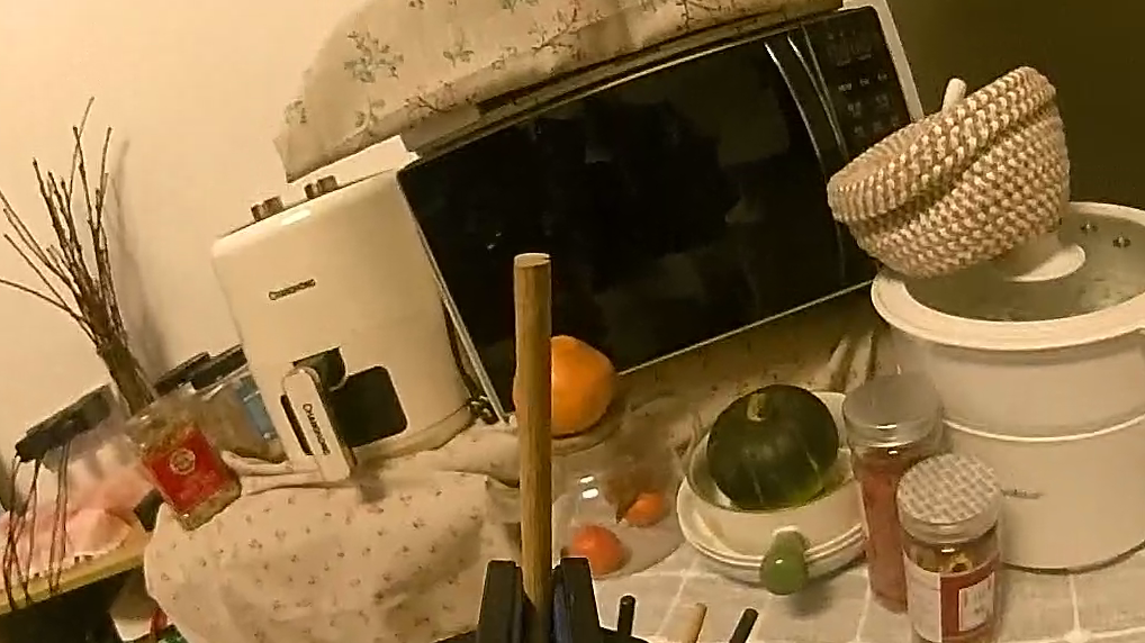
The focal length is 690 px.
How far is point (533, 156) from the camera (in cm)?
53.3
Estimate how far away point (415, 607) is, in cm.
69.6
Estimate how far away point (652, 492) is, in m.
0.580
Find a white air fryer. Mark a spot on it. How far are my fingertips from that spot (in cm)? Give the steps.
Where the fingertips would meet: pixel (547, 594), depth ≈ 12.9 cm
White air fryer: pixel (326, 286), depth ≈ 63.9 cm
Ahead = object depth − fingertip depth = 63.9 − 12.9 = 51.0 cm
Right of the fingertips ≈ -20.8 cm
Down from the fingertips ≈ -15.0 cm
Straight-line distance = √(ahead² + right² + down²) = √(51.0² + (-20.8)² + (-15.0)²) = 57.1 cm
